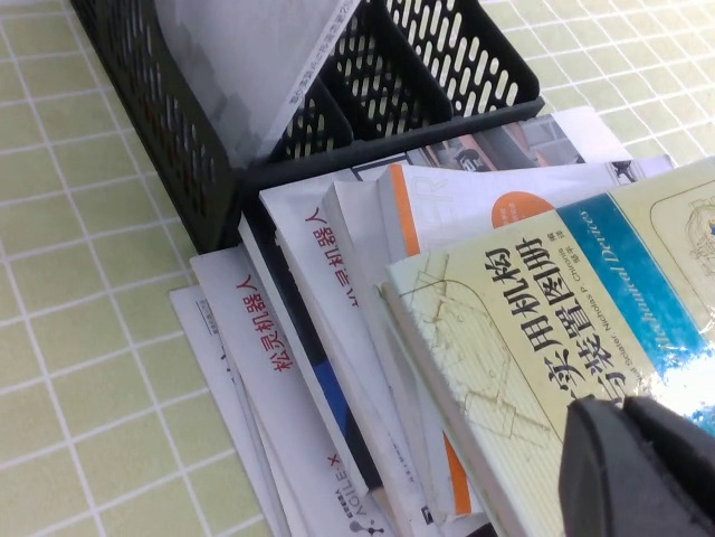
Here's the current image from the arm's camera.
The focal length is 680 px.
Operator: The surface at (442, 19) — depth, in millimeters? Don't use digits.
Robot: Five hundred fifty-seven millimetres
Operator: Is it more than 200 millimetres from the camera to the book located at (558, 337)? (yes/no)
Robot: Yes
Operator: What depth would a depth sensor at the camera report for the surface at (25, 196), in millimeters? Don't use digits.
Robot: Four hundred forty-eight millimetres
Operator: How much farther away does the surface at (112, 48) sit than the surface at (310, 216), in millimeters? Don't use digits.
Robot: Ninety-eight millimetres
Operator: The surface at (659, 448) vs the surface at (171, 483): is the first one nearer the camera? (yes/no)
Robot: Yes
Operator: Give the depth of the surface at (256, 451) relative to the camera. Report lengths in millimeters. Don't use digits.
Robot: Three hundred ninety-eight millimetres
